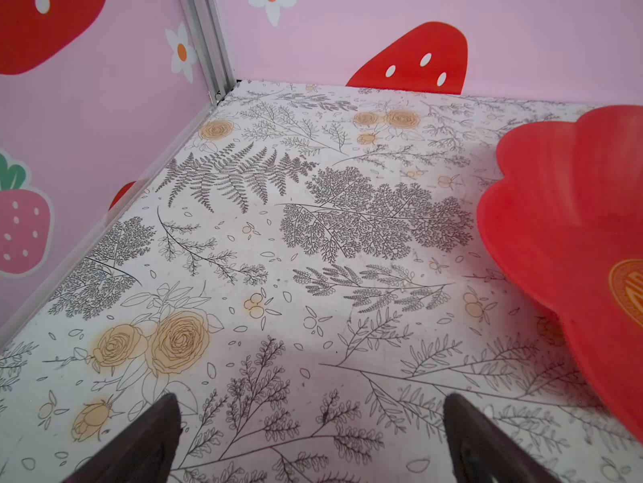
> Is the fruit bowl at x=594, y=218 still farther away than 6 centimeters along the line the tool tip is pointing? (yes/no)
yes
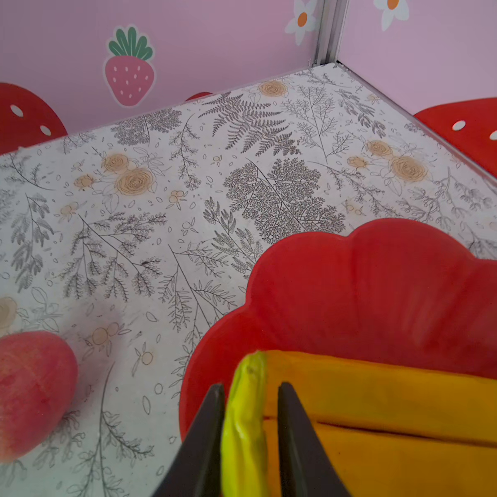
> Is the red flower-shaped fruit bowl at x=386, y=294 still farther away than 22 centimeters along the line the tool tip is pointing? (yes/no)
no
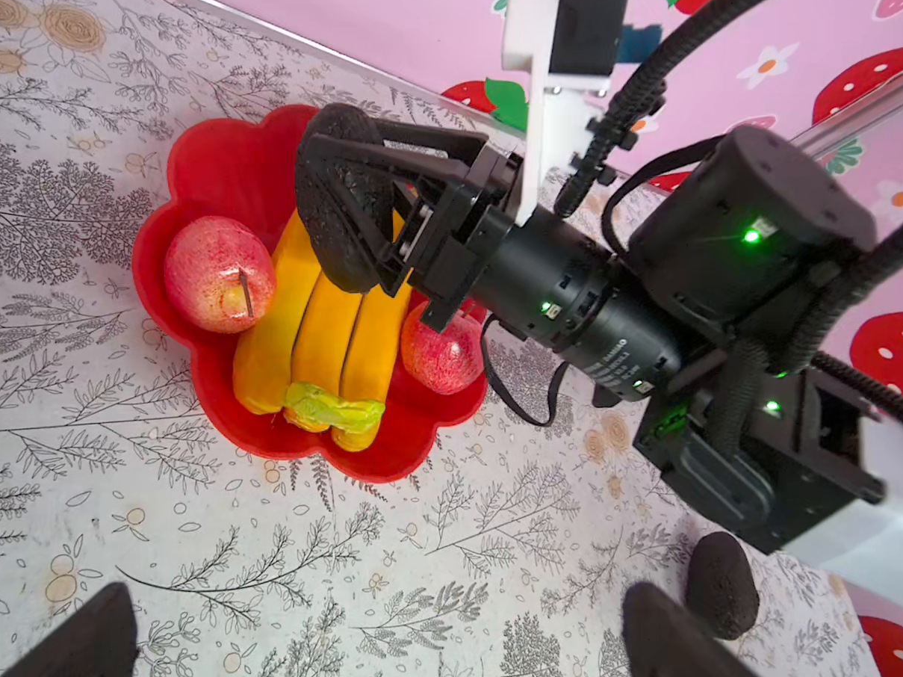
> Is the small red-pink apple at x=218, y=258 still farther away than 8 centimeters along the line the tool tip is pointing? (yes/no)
yes
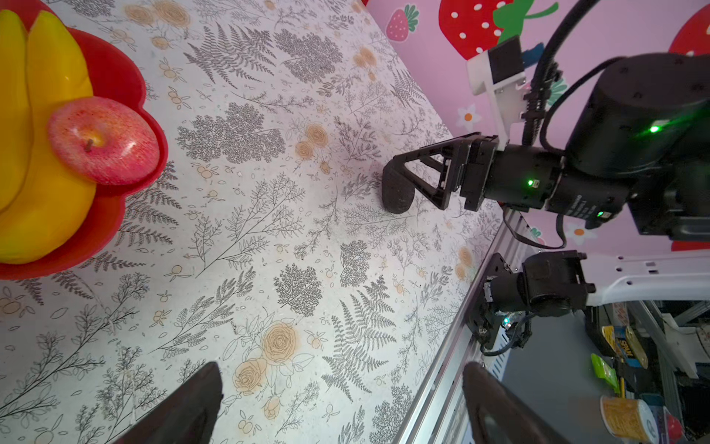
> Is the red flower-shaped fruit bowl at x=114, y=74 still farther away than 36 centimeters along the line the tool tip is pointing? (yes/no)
no
